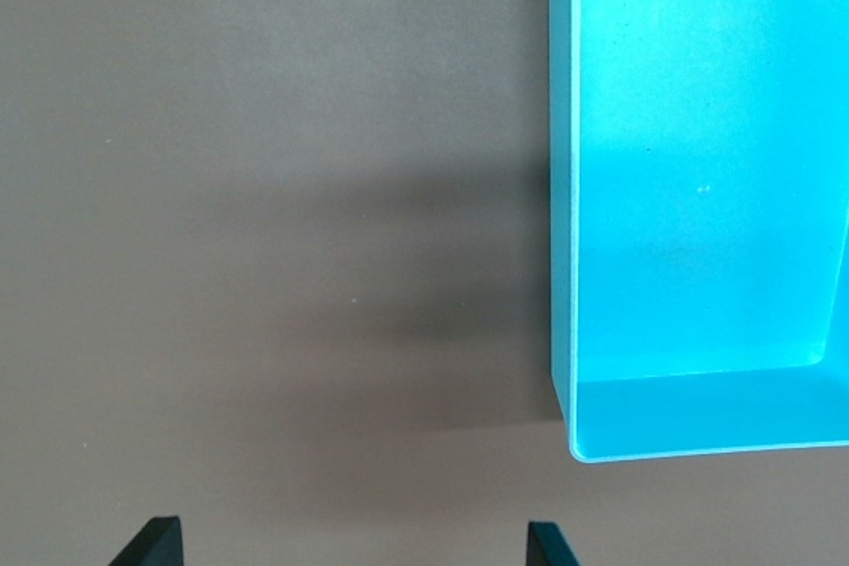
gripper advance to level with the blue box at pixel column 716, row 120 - 27.1 centimeters.
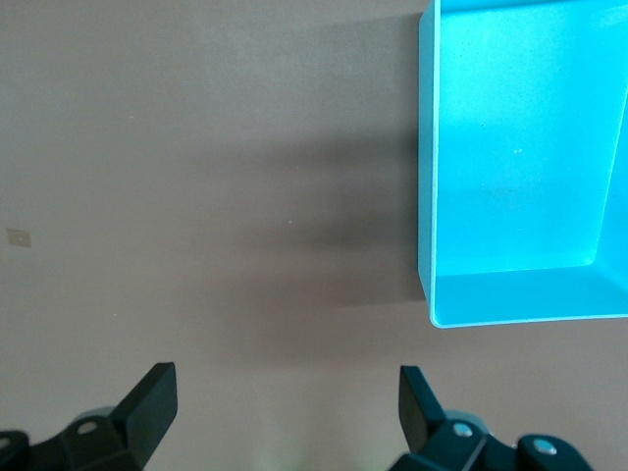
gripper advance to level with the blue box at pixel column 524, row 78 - 26.5 centimeters.
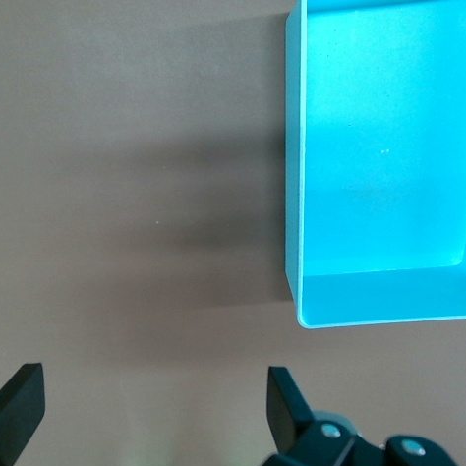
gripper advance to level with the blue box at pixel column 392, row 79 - 26.4 centimeters.
